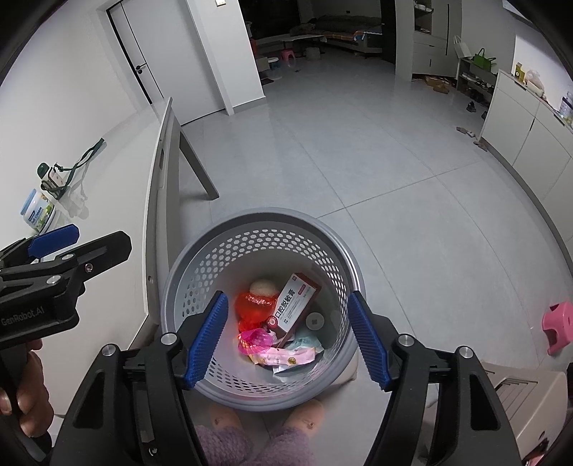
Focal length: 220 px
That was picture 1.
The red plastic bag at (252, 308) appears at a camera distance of 415mm.
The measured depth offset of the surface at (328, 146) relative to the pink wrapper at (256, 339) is 1052mm.
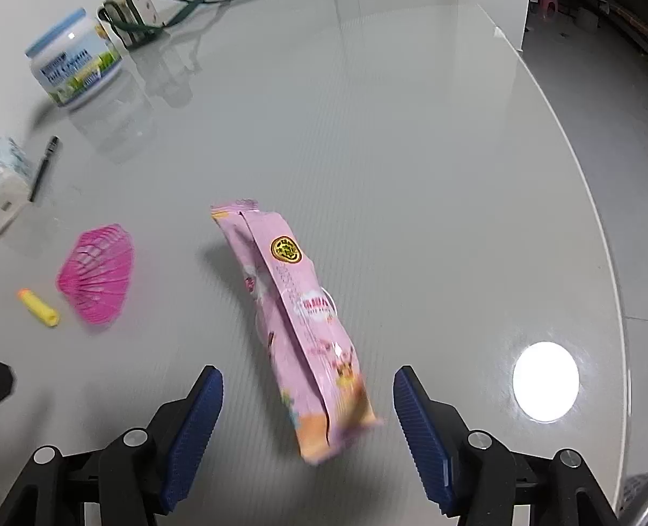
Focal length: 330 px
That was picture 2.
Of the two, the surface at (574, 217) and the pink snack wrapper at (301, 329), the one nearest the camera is the pink snack wrapper at (301, 329).
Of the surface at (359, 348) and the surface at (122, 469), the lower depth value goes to the surface at (122, 469).
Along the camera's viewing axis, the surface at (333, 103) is 253mm out.
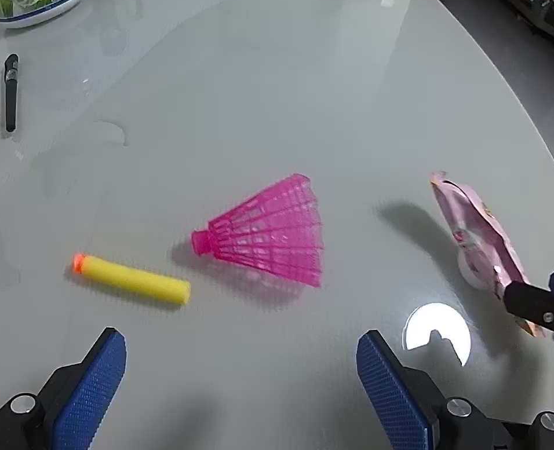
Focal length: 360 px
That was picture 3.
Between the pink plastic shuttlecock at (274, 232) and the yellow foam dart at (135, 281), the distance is 79mm.
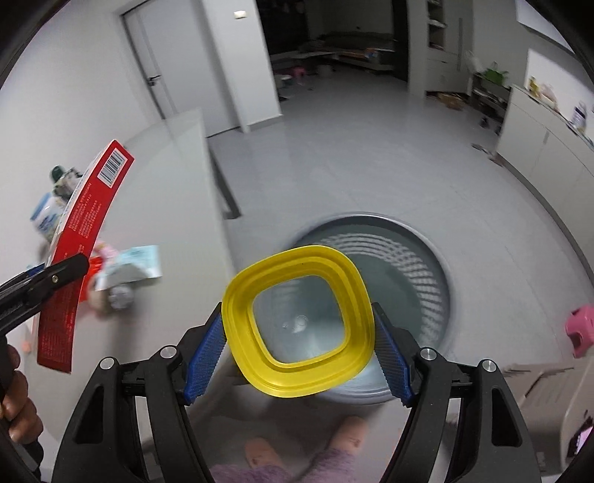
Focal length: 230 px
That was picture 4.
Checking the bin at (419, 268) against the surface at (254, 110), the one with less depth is the bin at (419, 268).
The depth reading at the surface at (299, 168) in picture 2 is 219mm.
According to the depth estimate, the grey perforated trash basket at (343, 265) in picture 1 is 257mm from the camera.
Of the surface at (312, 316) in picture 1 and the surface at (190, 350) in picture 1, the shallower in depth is the surface at (190, 350) in picture 1.
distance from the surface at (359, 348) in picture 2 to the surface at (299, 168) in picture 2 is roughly 128mm
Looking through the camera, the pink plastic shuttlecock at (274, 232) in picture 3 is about 182mm away.
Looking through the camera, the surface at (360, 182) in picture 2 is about 205mm away.
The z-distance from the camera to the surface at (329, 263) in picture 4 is 113mm.
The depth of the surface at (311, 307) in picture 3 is 198mm.
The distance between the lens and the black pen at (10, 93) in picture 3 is 246mm.
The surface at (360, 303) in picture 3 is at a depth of 203mm.
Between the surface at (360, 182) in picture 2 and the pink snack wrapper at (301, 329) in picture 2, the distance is 113mm.
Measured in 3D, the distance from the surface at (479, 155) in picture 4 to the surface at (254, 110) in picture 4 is 2289mm.
